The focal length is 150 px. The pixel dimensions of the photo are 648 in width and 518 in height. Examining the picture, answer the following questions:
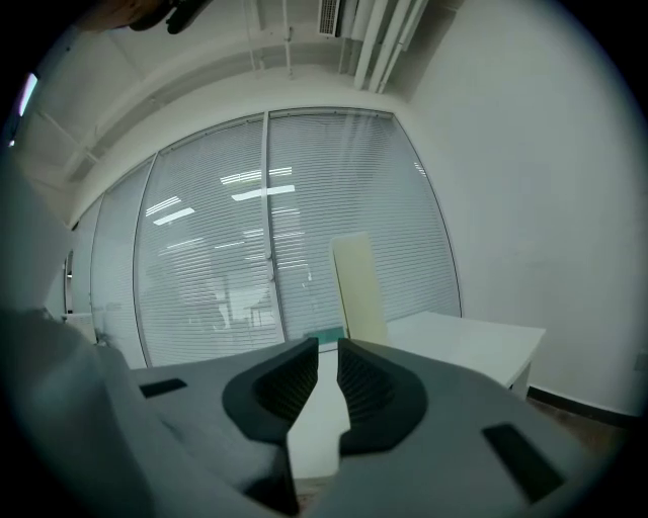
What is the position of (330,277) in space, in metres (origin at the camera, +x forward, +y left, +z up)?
(0.767, -0.026, -0.088)

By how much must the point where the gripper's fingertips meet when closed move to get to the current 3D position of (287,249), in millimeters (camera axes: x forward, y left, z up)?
(670, 190, 110)

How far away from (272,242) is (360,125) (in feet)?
3.623

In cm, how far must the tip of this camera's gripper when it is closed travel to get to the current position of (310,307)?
66.4

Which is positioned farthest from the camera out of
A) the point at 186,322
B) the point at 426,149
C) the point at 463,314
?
the point at 426,149

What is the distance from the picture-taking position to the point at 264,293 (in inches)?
28.57

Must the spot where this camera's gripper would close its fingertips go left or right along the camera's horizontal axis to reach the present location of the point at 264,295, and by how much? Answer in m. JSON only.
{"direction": "left", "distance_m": 0.294}

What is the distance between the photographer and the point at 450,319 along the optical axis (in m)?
0.573

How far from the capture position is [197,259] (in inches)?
28.57

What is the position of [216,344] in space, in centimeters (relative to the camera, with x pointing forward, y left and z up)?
(67.2, 59.5, -45.9)

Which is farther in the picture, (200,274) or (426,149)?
(426,149)

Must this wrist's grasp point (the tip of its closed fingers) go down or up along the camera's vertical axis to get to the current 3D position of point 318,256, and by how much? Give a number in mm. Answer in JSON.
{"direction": "up", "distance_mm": 73}

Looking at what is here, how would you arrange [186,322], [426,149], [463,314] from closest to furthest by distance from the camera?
[186,322], [463,314], [426,149]

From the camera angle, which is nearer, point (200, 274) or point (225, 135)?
point (200, 274)

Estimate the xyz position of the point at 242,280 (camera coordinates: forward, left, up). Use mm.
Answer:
(728, 424, -104)

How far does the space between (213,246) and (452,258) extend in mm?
1439

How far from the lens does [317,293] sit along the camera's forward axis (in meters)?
0.753

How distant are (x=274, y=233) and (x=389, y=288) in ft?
2.214

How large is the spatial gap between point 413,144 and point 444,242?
0.806 metres

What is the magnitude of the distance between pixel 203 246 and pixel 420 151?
5.242 feet

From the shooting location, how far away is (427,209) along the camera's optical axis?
86.2 cm

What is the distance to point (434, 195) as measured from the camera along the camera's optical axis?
88.2 cm

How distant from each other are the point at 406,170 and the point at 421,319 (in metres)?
0.948

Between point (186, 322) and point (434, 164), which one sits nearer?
point (186, 322)

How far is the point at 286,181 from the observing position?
32.76 inches

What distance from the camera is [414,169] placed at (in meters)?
0.906

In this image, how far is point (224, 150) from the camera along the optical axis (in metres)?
0.838
